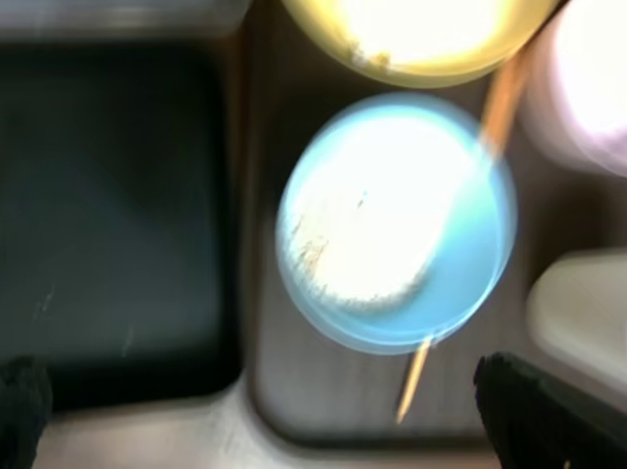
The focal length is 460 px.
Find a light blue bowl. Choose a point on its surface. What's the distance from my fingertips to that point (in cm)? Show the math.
Where the fingertips would meet: pixel (255, 379), depth ≈ 9.5 cm
Light blue bowl: pixel (388, 333), depth ≈ 24.9 cm
Forward = object depth - fingertip depth = 24.9 - 9.5 = 15.4 cm
Right of the fingertips ≈ 7.1 cm
Down from the fingertips ≈ 2.9 cm
Straight-line distance = √(forward² + right² + down²) = √(15.4² + 7.1² + 2.9²) = 17.2 cm
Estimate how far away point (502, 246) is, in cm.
23.8
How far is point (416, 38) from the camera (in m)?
0.280
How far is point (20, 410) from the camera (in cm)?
8.4
